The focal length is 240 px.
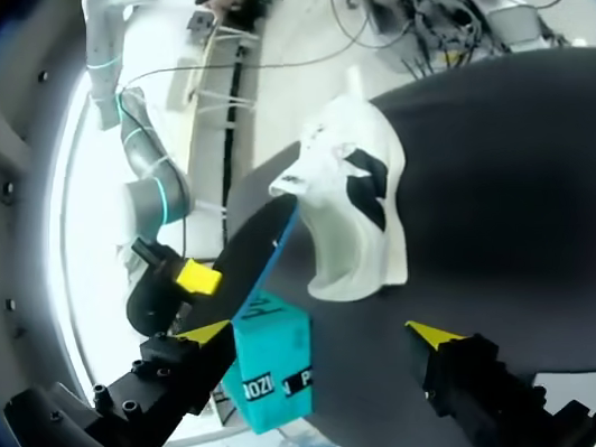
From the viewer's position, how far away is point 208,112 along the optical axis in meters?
3.06

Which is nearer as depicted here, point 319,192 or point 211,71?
point 319,192

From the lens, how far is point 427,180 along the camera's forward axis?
256 mm

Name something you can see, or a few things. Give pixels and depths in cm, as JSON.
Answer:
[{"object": "shoe", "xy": [352, 208], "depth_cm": 24.8}, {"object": "insole", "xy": [254, 259], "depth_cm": 17.1}]

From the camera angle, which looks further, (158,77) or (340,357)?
(158,77)

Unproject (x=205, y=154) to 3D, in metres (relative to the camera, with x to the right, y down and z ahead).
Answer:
(-1.299, -0.972, 3.037)

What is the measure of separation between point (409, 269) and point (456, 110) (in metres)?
0.21

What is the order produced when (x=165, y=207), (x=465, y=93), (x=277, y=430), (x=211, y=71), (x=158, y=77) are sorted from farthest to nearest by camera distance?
(x=211, y=71)
(x=158, y=77)
(x=277, y=430)
(x=165, y=207)
(x=465, y=93)

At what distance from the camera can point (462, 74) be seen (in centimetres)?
19.7

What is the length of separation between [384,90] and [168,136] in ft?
9.15

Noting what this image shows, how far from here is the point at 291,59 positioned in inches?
79.41

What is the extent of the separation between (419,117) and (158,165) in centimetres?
45.2

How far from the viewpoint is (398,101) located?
0.28 metres

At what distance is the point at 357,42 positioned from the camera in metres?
1.28

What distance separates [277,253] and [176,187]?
335 millimetres

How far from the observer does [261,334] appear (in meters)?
0.39

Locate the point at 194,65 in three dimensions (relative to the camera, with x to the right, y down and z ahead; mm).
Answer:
(-1701, -2509, 2885)

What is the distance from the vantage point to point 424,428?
0.22m
